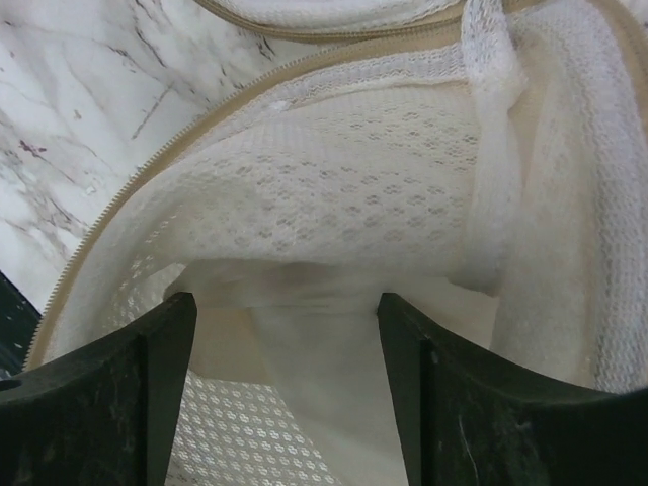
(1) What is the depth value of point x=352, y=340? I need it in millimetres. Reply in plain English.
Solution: Its depth is about 170 millimetres.
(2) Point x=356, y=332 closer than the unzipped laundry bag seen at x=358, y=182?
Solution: no
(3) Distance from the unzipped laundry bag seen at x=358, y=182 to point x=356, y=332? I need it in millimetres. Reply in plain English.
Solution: 73 millimetres or so.
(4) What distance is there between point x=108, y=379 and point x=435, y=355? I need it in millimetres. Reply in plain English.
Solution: Roughly 65 millimetres.
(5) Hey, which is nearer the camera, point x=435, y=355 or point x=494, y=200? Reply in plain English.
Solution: Point x=435, y=355 is the nearer one.
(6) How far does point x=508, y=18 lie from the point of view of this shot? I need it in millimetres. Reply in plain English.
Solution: It's 129 millimetres away.
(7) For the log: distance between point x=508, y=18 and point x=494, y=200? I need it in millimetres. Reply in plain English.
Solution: Close to 55 millimetres.
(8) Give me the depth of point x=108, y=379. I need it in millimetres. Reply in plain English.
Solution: Close to 81 millimetres.
